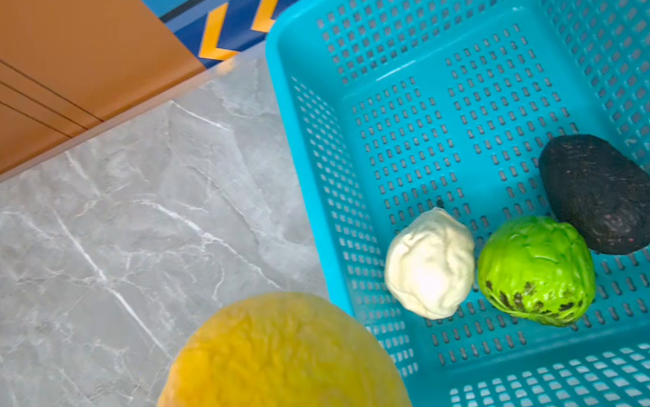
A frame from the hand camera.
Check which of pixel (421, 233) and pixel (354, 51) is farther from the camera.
pixel (354, 51)
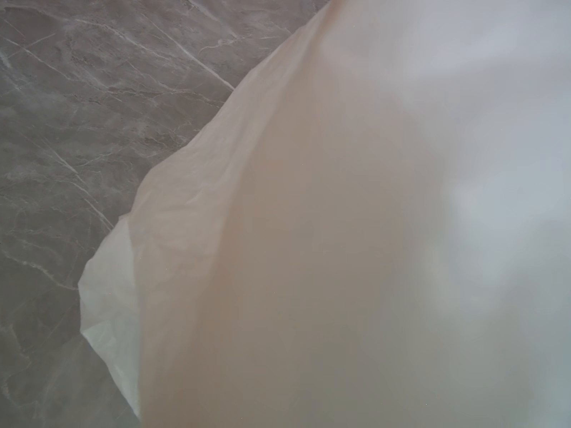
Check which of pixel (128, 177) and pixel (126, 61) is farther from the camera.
pixel (126, 61)
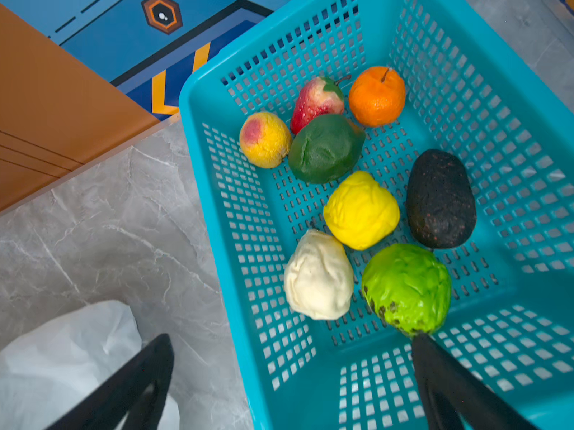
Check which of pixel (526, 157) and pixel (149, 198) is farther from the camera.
pixel (149, 198)
